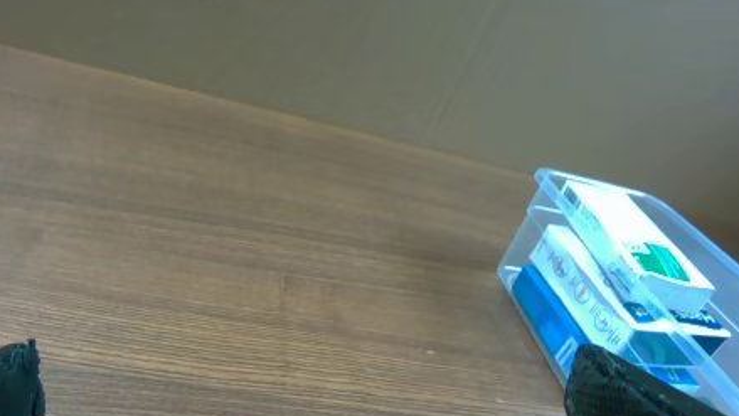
(1) Which is closer: the spot at 145,400, the spot at 726,44? Reply in plain English.
Solution: The spot at 145,400 is in front.
(2) Identify whichever of the spot at 228,298 and the spot at 260,400 lies farther from the camera. Reply in plain English.
Solution: The spot at 228,298, by depth.
(3) distance from camera to the spot at 431,138? Reply in plain English.
Solution: Estimated at 66.8 cm.
(4) Give me the range from the camera to the spot at 381,329. Reply in plain English.
Solution: That's 37.8 cm.
(5) depth from camera for the spot at 111,184
Reply in plain English.
Solution: 39.6 cm, roughly.
